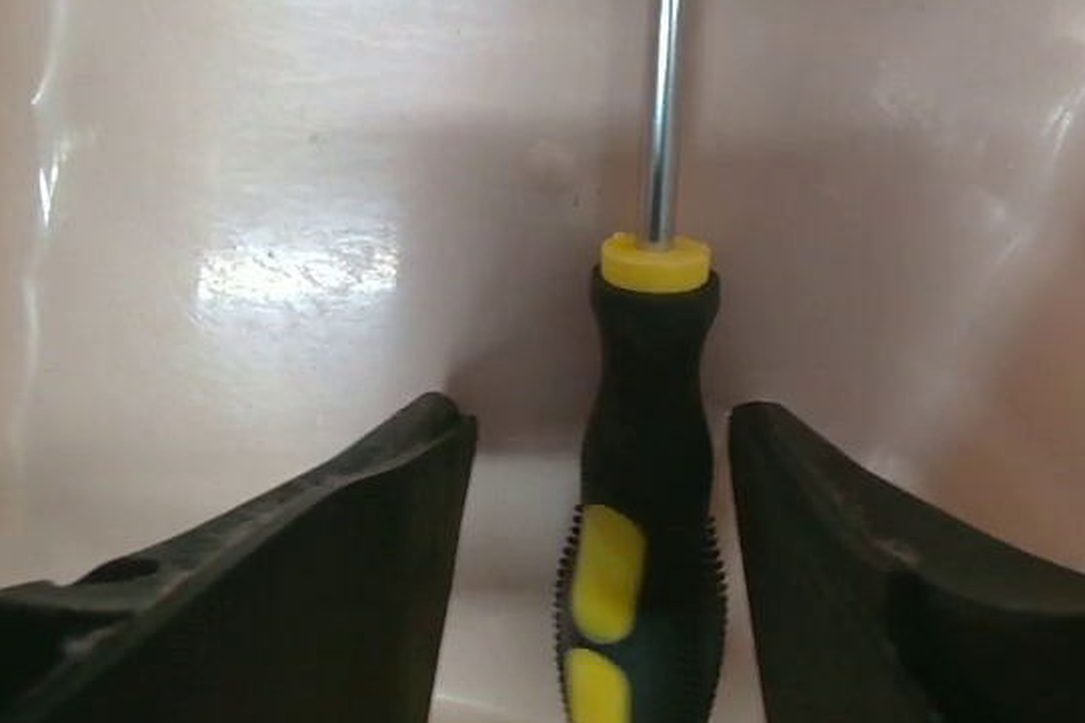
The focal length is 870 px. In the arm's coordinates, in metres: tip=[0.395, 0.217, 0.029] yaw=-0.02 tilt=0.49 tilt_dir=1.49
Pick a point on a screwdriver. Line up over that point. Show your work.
Screwdriver: at (641, 587)
Spot straight below the gripper: (599, 414)
Gap right in the picture ≈ 0.006 m
Gap up in the picture ≈ -0.020 m
Picture right, in the arm's axes = (cos(yaw), sin(yaw)) = (cos(-0.02), sin(-0.02)) = (1.000, -0.020)
Picture up, in the arm's axes = (-sin(yaw), cos(yaw)) = (0.020, 1.000)
Move = gap right × picture right + gap up × picture up = 0.006 × (1.000, -0.020) + (-0.020) × (0.020, 1.000) = (0.006, -0.020) m
New position = tip + move = (0.395, 0.217) + (0.006, -0.020) = (0.401, 0.197) m
Length of the move = √(0.006² + (-0.020)²) = 0.021 m
Already lined up (within 0.02 m)? 0.021 ≥ 0.02, so no
